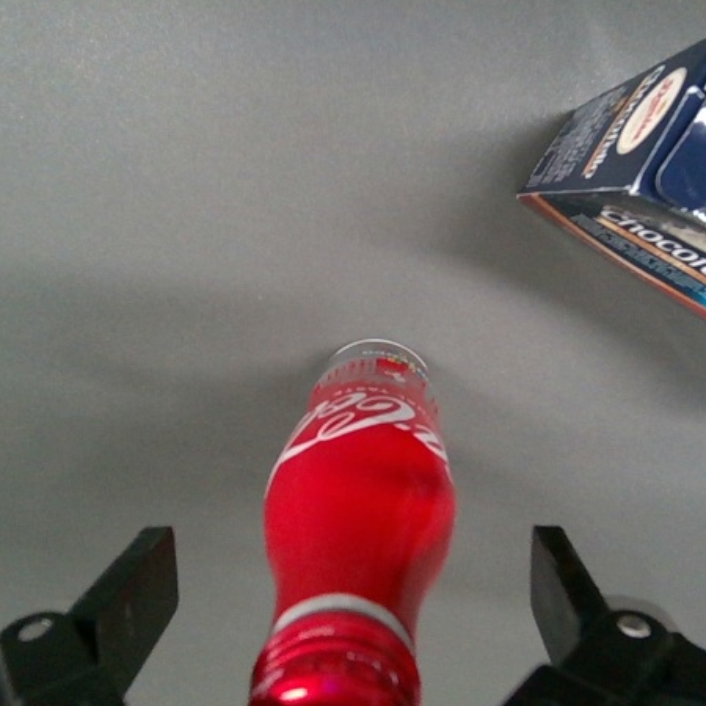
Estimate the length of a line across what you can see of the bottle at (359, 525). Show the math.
Actual span ≈ 4.6 cm
Opposite edges: (263, 518), (451, 533)
Span in the image = √((451 - 263)² + (533 - 518)²) = 189 px
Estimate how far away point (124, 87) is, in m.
0.248
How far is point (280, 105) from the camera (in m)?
0.250
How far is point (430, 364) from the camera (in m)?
0.271
